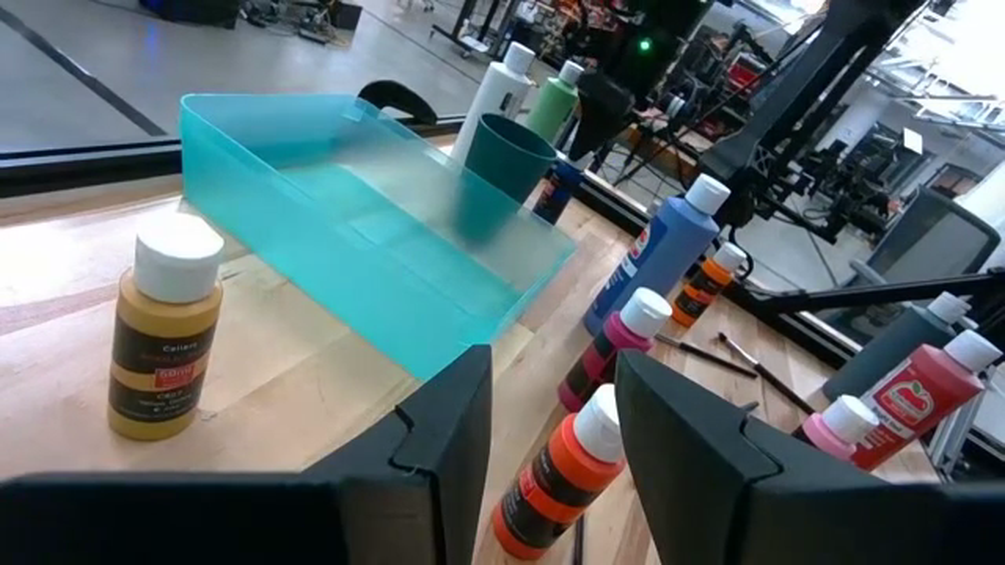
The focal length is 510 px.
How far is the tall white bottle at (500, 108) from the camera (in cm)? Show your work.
True size ≈ 4.6 cm
Endpoints: (476, 97), (516, 115)
Apparent size = √((516 − 476)² + (115 − 97)²) = 44 px
Depth = focal length × true size ÷ apparent size = 510 × 4.6 ÷ 44 = 53.3 cm
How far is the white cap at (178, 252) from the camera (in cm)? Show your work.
True size ≈ 3.5 cm
Endpoints: (175, 302), (182, 213)
Apparent size = √((182 − 175)² + (302 − 213)²) = 89 px
Depth = focal length × true size ÷ apparent size = 510 × 3.5 ÷ 89 = 20.1 cm
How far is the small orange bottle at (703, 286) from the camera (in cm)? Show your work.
True size ≈ 10.4 cm
Endpoints: (674, 319), (738, 248)
Apparent size = √((738 − 674)² + (319 − 248)²) = 96 px
Depth = focal length × true size ÷ apparent size = 510 × 10.4 ÷ 96 = 55.2 cm
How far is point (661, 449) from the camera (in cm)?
7.9
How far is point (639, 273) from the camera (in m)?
0.45
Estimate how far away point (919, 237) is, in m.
2.10
